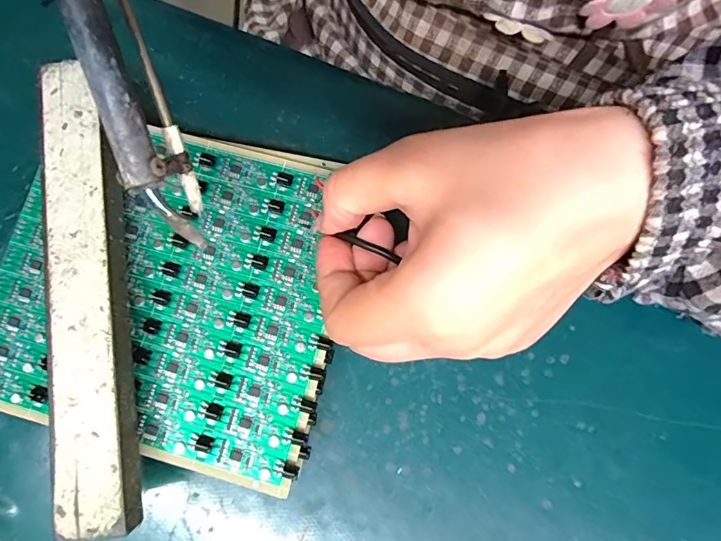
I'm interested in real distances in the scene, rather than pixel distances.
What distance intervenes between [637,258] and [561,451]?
108 millimetres

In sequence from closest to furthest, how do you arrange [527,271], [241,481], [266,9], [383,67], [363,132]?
[527,271] < [241,481] < [363,132] < [383,67] < [266,9]

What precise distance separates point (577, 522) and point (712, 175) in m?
0.159

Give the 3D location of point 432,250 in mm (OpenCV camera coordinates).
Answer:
(22, -6, 143)

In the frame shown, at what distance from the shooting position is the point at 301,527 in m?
0.207

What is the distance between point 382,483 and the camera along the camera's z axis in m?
0.213

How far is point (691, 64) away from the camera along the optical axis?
0.558 ft

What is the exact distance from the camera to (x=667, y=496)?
222mm

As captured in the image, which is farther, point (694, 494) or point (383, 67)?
point (383, 67)

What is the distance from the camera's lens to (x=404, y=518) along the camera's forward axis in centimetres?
21.1

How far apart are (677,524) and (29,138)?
368mm

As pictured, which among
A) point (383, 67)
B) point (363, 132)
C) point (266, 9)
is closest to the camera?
point (363, 132)

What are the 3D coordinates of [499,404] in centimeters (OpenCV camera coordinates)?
(6.4, 6.3, 22.2)

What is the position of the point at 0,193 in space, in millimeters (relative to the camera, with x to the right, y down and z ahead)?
(-190, -41, 222)

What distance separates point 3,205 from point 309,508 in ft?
0.715

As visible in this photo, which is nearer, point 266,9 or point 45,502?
point 45,502

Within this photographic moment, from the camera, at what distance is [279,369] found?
194 millimetres

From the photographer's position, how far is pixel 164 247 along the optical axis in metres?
0.200

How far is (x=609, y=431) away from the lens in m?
0.223

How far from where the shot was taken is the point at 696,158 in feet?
0.467

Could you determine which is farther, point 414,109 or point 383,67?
point 383,67

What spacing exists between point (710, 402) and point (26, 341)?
12.27 inches

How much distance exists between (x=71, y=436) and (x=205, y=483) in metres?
0.068
